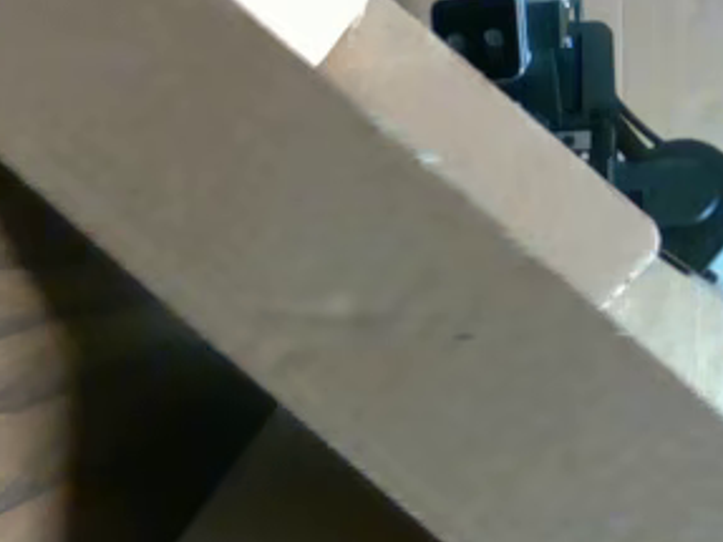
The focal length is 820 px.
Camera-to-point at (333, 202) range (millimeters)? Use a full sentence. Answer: The z-distance from the camera to the point at (333, 202) is 102 millimetres.
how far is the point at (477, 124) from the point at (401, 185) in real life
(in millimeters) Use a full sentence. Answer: In the real scene, the point at (401, 185) and the point at (477, 124) are separated by 194 millimetres, point to point.
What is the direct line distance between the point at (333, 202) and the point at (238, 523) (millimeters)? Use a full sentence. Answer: The 3D distance between the point at (333, 202) and the point at (238, 523) comes to 111 millimetres.
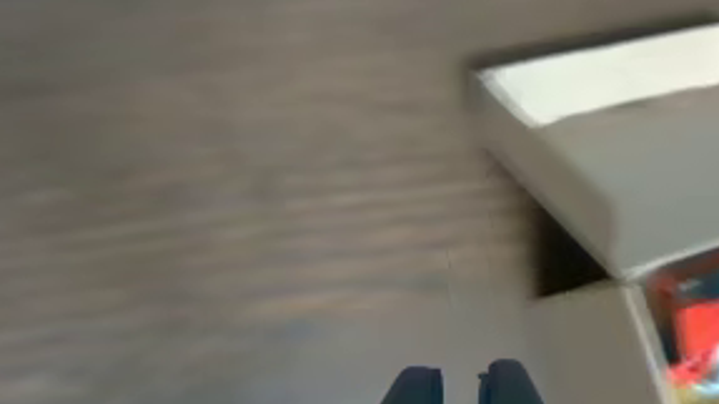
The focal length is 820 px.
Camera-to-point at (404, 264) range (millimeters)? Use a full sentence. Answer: The z-distance from the camera to the point at (404, 264) is 441 millimetres.
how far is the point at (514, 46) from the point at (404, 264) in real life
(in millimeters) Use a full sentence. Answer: In the real scene, the point at (404, 264) and the point at (514, 46) are separated by 151 millimetres, point to point.
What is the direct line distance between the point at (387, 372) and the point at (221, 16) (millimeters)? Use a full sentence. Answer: The 3D distance between the point at (387, 372) and the point at (221, 16) comes to 207 millimetres.
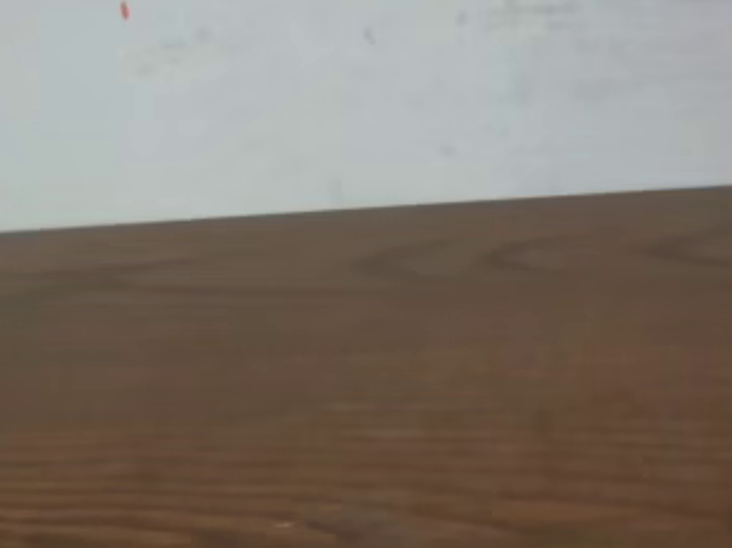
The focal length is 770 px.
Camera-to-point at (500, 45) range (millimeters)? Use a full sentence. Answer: The z-distance from the camera to the point at (500, 45) is 561 millimetres.
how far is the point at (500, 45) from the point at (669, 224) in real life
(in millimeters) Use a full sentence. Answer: In the real scene, the point at (669, 224) and the point at (500, 45) are separated by 176 millimetres, point to point.
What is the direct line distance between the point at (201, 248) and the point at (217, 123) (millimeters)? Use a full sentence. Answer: The 3D distance between the point at (201, 248) and the point at (217, 123) comes to 98 millimetres.
